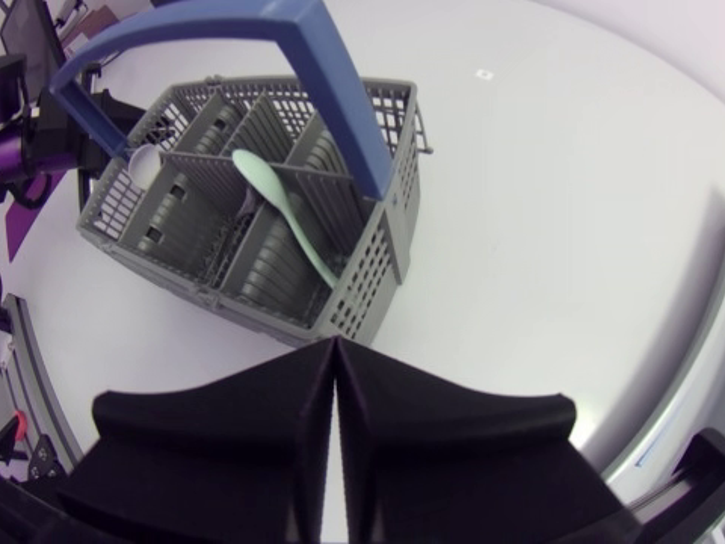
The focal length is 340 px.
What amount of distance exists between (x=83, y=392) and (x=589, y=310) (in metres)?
0.497

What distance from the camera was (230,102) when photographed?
23.3cm

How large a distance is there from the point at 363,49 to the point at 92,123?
339mm

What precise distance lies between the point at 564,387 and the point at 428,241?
15.4 centimetres

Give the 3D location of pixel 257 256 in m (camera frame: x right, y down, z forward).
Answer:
(-0.058, -0.009, 0.185)

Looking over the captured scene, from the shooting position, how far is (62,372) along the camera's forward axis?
11.42 inches

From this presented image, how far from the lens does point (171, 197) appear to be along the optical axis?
8.61 inches

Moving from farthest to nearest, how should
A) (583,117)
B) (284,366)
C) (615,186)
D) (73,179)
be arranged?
1. (73,179)
2. (583,117)
3. (615,186)
4. (284,366)

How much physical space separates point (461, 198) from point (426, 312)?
0.328 ft

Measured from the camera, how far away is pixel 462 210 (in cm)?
26.9

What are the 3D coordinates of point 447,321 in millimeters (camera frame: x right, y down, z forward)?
(61, 35, 239)

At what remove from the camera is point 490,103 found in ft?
1.004

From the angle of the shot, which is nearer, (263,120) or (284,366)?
(284,366)

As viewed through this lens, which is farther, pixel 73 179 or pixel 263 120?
pixel 73 179

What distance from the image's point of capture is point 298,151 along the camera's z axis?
0.192 meters

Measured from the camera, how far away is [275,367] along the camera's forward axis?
0.074m

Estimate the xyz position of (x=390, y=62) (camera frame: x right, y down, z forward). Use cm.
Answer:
(3.7, -25.0, 35.7)

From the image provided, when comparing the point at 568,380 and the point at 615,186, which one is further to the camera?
the point at 615,186

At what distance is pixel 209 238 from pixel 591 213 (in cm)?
32.4

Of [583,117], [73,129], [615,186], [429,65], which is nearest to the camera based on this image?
[73,129]

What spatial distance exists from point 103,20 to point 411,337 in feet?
7.769

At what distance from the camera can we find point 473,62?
1.098ft

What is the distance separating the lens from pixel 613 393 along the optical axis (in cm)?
19.1
